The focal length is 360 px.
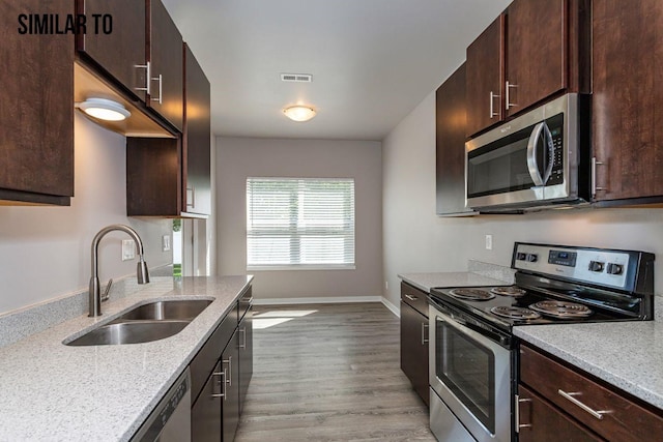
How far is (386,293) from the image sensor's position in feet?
18.2

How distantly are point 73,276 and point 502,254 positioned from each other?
2601 mm

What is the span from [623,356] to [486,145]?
126 cm

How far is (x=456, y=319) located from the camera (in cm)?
185

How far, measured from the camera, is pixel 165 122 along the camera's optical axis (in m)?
1.81

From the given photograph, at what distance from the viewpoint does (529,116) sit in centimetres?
166

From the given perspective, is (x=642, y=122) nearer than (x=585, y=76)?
Yes

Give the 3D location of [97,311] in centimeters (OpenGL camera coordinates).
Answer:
(-106, -41, -163)

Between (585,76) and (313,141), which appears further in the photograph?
(313,141)

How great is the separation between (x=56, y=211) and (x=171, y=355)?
2.96ft

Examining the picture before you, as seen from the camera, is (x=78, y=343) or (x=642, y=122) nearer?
(x=642, y=122)

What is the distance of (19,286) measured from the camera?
1.32 meters

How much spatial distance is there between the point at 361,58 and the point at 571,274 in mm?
2190

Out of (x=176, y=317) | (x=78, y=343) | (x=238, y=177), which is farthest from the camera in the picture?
(x=238, y=177)

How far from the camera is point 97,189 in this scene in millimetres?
1879

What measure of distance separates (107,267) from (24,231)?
64 centimetres

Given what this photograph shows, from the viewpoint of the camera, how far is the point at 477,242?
2953 millimetres

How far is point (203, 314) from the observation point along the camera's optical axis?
1.67m

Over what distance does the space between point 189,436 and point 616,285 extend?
179cm

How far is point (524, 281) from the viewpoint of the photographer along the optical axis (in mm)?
2191

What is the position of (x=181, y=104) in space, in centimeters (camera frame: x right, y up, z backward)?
(-84, 66, -202)

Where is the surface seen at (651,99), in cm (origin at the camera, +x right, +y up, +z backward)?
(102, 39, -115)

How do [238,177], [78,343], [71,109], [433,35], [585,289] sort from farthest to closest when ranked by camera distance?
1. [238,177]
2. [433,35]
3. [585,289]
4. [78,343]
5. [71,109]
